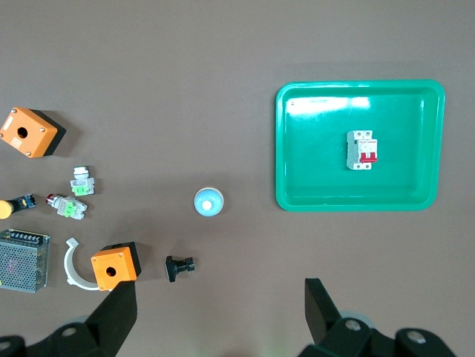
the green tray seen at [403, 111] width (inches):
13
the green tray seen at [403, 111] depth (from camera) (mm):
593
